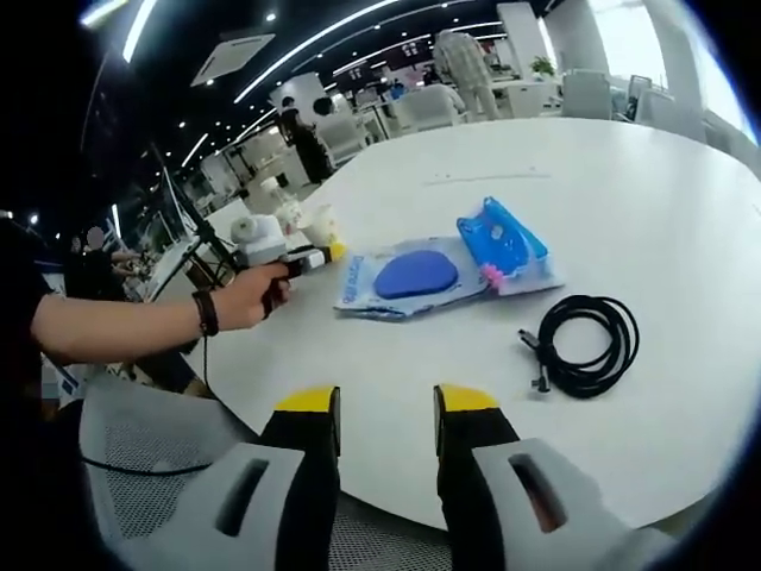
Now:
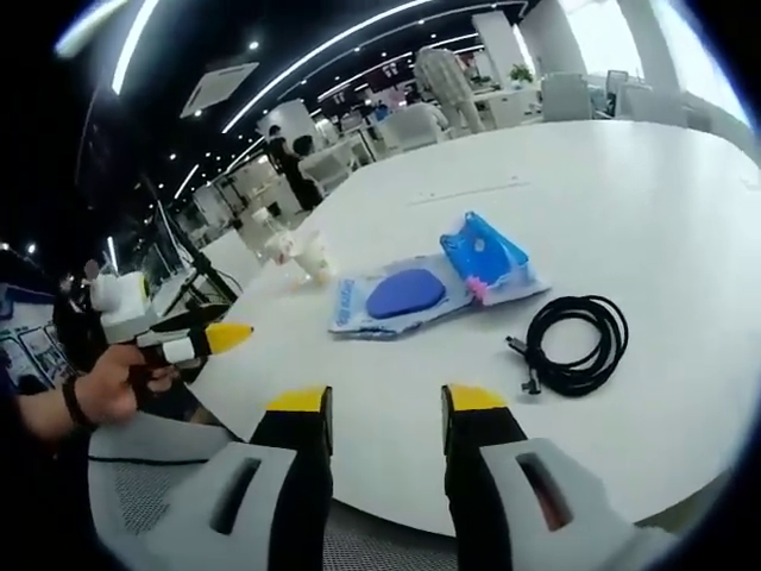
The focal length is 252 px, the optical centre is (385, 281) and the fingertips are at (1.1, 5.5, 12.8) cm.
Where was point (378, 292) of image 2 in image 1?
[388, 270]
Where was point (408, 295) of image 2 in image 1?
[419, 277]
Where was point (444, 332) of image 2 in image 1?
[455, 318]
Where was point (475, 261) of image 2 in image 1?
[491, 248]
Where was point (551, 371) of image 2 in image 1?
[560, 370]
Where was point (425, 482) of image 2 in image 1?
[424, 474]
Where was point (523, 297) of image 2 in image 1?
[538, 290]
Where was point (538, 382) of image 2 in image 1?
[547, 380]
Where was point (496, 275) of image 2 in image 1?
[513, 265]
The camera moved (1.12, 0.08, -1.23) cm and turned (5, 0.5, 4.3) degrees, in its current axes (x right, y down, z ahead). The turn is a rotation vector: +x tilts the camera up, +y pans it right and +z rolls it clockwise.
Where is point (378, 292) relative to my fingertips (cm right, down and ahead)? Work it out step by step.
In image 1: (388, 270)
Lens distortion: small
Corrected for the turn = (388, 270) rotated by (-5, -0.5, -4.3) degrees = (386, 292)
Disparity in x = 386 - 378 = 8 px, too small to triangulate
Depth ≈ 35.8 cm
Right of the camera ≈ -0.9 cm
Down from the camera ≈ 1.4 cm
Offset = (right, down, depth) - fingertips = (-0.9, 1.4, 35.8) - (1.1, 5.5, 12.8) = (-2.0, -4.1, 23.0) cm
Between the fingers? no
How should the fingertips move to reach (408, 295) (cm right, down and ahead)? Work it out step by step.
In image 1: (419, 277)
Lens distortion: small
Corrected for the turn = (419, 277) rotated by (-5, -0.5, -4.3) degrees = (417, 297)
Disparity in x = 417 - 408 = 9 px, too small to triangulate
Depth ≈ 32.9 cm
Right of the camera = (x - centre x) · depth / focal length = (408 - 385) · 32.9 / 252 = 3.0 cm
Down from the camera = (y - centre y) · depth / focal length = (295 - 281) · 32.9 / 252 = 1.8 cm
Offset = (right, down, depth) - fingertips = (3.0, 1.8, 32.9) - (1.1, 5.5, 12.8) = (1.9, -3.7, 20.1) cm
Between the fingers? no
